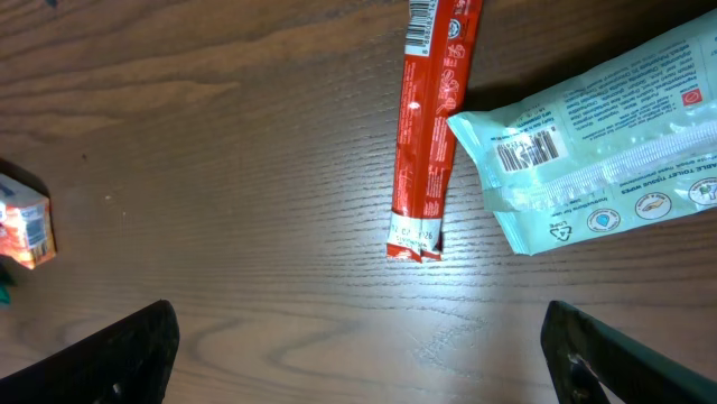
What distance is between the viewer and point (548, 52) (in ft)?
0.520

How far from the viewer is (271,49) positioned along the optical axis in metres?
0.197

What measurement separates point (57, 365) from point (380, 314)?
21.0 cm

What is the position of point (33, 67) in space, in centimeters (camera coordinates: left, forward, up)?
(23.0, 25.7, 9.4)

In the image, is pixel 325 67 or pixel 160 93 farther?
pixel 160 93

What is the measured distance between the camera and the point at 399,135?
187mm

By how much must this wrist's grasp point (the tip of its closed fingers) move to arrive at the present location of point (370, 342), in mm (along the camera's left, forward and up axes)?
(-11, 177, -71)

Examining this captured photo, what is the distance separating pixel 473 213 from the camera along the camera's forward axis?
20.3 centimetres

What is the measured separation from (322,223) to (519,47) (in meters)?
0.147

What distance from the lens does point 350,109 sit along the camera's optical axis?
7.81 inches

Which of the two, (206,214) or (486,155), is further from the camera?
(206,214)

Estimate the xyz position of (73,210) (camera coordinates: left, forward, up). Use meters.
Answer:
(0.246, 0.314, -0.009)

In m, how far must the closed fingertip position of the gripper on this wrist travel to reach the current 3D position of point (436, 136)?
0.114

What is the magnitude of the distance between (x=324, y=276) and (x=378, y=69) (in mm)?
144

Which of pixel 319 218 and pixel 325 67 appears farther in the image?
pixel 319 218

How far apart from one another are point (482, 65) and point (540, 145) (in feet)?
0.153

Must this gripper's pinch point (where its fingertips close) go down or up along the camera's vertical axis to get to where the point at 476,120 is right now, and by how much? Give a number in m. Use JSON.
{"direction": "up", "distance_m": 0.071}

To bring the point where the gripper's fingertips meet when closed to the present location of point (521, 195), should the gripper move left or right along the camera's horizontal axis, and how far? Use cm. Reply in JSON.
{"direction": "right", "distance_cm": 7.7}

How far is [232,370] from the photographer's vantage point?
0.345 metres

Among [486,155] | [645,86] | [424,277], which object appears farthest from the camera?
[424,277]

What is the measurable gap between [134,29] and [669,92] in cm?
27.1

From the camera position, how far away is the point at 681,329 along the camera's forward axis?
0.636 ft

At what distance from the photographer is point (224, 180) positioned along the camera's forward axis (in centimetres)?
24.7

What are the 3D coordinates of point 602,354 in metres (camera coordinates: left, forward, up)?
(-0.047, 0.068, -0.029)

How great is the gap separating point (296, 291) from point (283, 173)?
0.095 meters

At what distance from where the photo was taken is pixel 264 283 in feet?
0.914

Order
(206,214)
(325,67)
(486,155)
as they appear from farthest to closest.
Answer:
(206,214)
(325,67)
(486,155)
